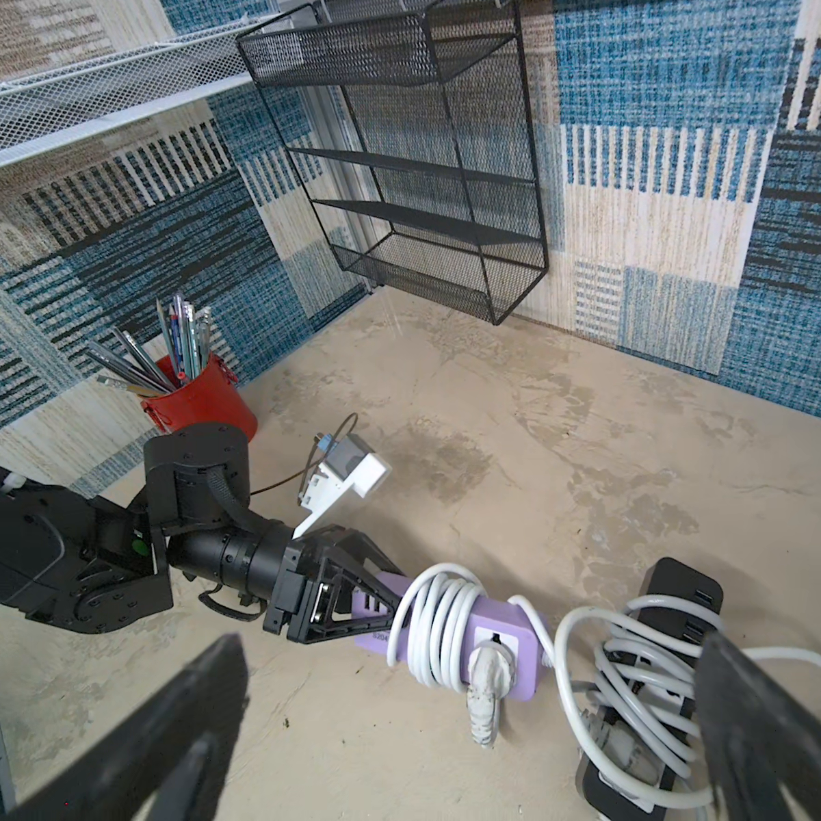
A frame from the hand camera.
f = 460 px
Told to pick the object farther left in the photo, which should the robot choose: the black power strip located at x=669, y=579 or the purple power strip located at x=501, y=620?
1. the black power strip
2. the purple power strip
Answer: 2.
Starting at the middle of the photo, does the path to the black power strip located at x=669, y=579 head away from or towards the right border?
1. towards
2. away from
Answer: 1.
